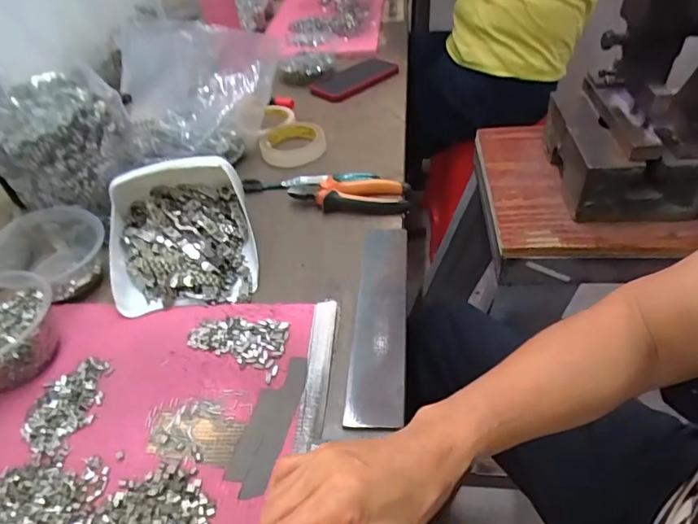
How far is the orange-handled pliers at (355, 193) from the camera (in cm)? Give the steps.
Edges: (287, 193), (409, 197)
Real span across the line of sight: about 15.5 cm
Span in the image = sqrt((409 - 287)^2 + (197 - 193)^2) = 122 px
Focal length: about 480 px
Distance from the camera = focal length * real span / span in the image = 480 * 15.5 / 122 = 61.0 cm
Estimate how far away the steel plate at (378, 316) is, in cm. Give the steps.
Edges: (378, 228), (372, 428)
Real span across the line of sight: about 19.9 cm
Span in the image = sqrt((378 - 372)^2 + (428 - 228)^2) = 200 px
Distance from the camera = focal length * real span / span in the image = 480 * 19.9 / 200 = 47.8 cm
